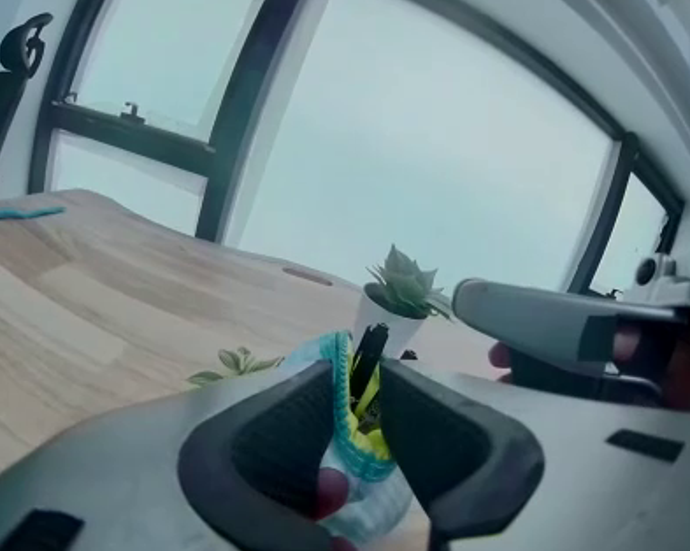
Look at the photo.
Q1. Distance, the point at (385, 86) to the point at (422, 278) in cm? Digits only.
A1. 76.5

Q2. How far is the point at (466, 227) from the point at (192, 78) in cm? Digits only.
A2. 119.3

Q3. From where this photo was taken, how far away is the point at (385, 86) in cm? Digits only.
A3. 78.7

Q4. How far is the point at (422, 278) from where the picture was taken in cm? Digits only.
A4. 41.8

Q5. Is the point at (466, 227) or the point at (380, 118) the nearer one?
A5. point at (380, 118)

Q6. The point at (439, 137) is how far from the camera in cm? Digits only.
A6. 86.4

